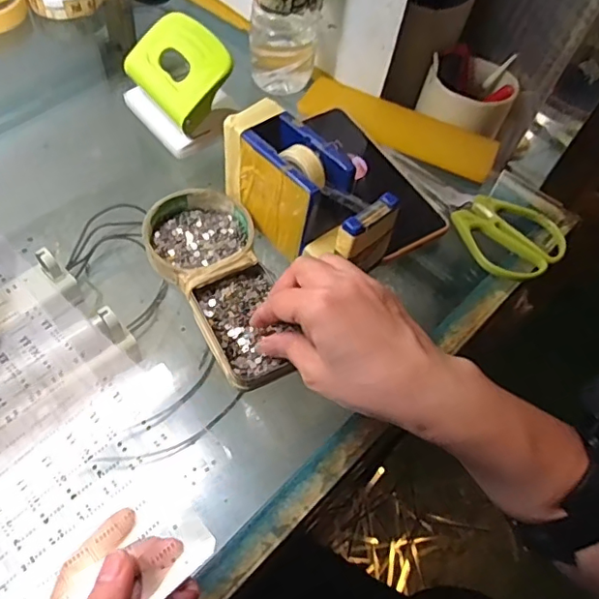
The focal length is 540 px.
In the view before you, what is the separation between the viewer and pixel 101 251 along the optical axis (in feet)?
2.093

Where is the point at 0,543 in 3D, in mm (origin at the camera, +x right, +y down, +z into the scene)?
(-161, 131, 274)

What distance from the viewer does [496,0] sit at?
1.811ft

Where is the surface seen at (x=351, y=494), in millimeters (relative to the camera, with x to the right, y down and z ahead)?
(106, 403, 1120)

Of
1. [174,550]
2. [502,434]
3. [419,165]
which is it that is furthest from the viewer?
[419,165]

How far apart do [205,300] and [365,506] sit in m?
0.855

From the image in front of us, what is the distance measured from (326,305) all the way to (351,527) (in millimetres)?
916

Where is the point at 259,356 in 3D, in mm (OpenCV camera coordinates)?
(-28, 41, 379)

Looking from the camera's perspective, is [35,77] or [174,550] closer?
[174,550]

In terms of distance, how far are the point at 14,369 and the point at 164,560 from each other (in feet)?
0.574

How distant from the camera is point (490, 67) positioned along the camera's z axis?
1.881 feet

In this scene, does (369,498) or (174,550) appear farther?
(369,498)

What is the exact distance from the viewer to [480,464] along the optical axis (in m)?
0.306

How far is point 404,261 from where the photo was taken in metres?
0.665

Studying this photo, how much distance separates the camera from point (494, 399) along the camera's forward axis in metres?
0.303

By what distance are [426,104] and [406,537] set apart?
87.1 centimetres

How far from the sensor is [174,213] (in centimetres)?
43.9

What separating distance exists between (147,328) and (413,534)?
795 millimetres

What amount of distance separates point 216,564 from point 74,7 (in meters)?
0.582

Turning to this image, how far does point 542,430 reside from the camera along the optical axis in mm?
314

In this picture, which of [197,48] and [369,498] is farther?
[369,498]

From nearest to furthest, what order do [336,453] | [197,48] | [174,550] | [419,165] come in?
[174,550] → [336,453] → [197,48] → [419,165]

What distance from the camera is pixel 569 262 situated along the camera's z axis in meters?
1.812
